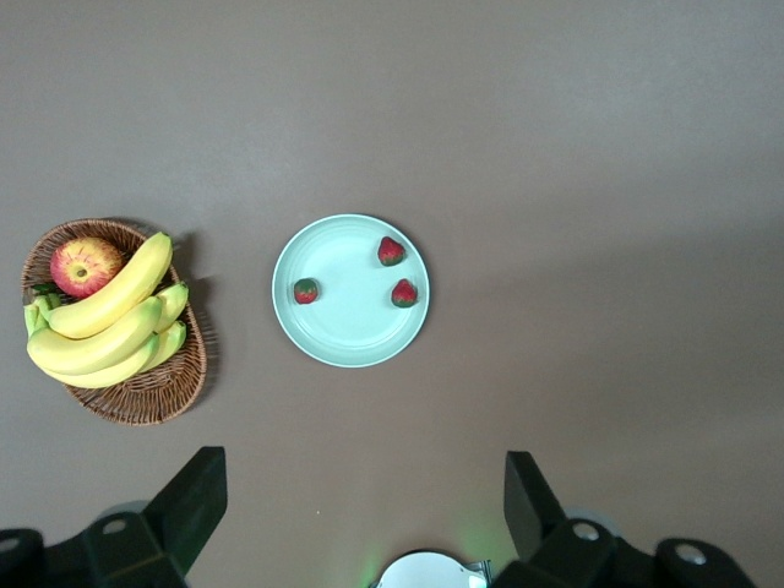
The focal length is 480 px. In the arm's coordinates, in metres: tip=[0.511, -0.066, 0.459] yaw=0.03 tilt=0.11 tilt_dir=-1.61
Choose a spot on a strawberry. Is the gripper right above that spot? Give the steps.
Strawberry: pixel (390, 250)
Where the gripper would land: (390, 278)
Offset right in the image ≈ 0.002 m
Offset up in the image ≈ 0.038 m
Image right, in the arm's axes = (cos(yaw), sin(yaw)) = (cos(0.03), sin(0.03)) = (1.000, 0.030)
Image up, in the arm's axes = (-sin(yaw), cos(yaw)) = (-0.030, 1.000)
Move = offset right * image right + offset up * image up = 0.002 * (1.000, 0.030) + 0.038 * (-0.030, 1.000) = (0.001, 0.038) m
Goal = tip + move = (0.511, -0.066) + (0.001, 0.038) = (0.512, -0.028) m
Length of the move = sqrt(0.001^2 + 0.038^2) = 0.038 m
Lined up (within 0.02 m)? 0.038 >= 0.02, so no
